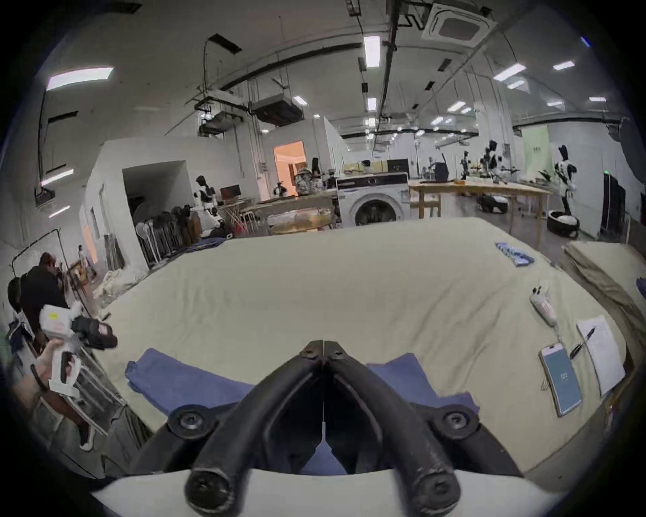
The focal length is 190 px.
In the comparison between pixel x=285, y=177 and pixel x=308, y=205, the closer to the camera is pixel x=308, y=205.
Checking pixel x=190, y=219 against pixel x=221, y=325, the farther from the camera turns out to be pixel x=190, y=219.
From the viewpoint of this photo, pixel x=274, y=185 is 6.5 meters away.
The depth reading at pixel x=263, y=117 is 4.6 meters.
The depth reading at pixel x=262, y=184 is 6.1 meters.
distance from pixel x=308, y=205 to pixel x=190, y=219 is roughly 4.2 meters
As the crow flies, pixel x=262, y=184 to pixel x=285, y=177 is 0.9 meters.
